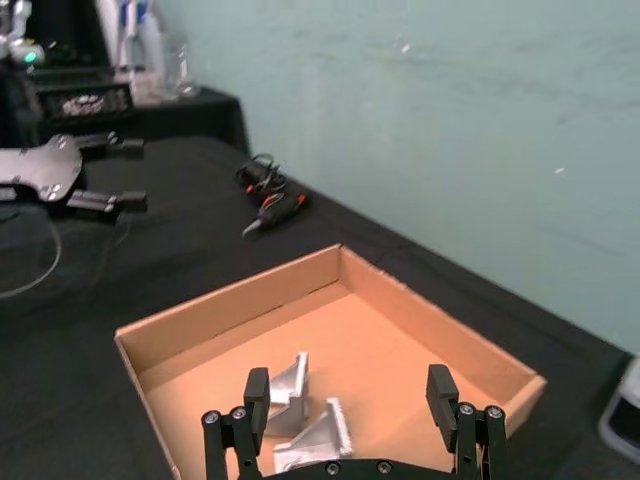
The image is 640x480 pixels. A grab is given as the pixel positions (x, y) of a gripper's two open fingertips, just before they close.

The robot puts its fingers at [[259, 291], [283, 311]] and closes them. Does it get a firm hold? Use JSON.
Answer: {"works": true}

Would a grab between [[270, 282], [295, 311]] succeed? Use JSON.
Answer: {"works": true}

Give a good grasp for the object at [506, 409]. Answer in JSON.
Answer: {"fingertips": [[455, 417], [540, 476]]}

